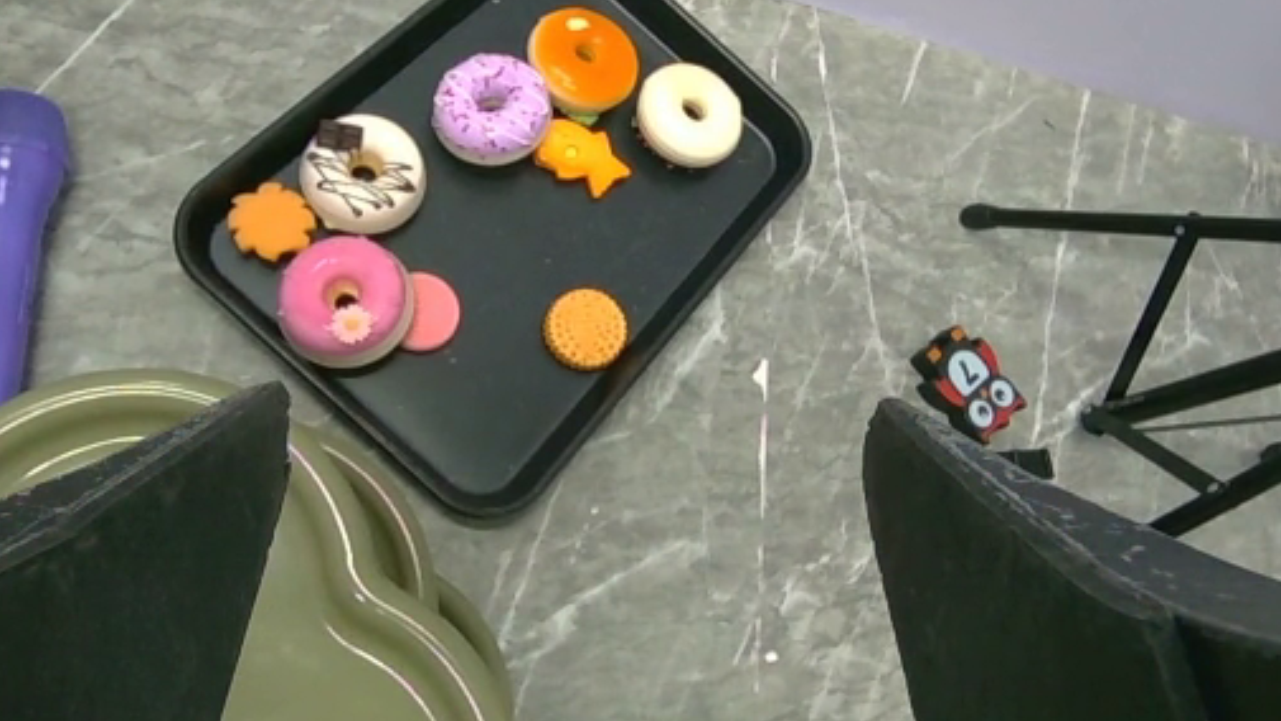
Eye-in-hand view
Suppose the robot picks up the orange cookie at pixel 584,326, then the pink donut at pixel 343,290. Which way does its hand move between the picks, right or left? Answer: left
Would the pink donut at pixel 343,290 be right of centre in a horizontally flipped copy of this image? Answer: yes
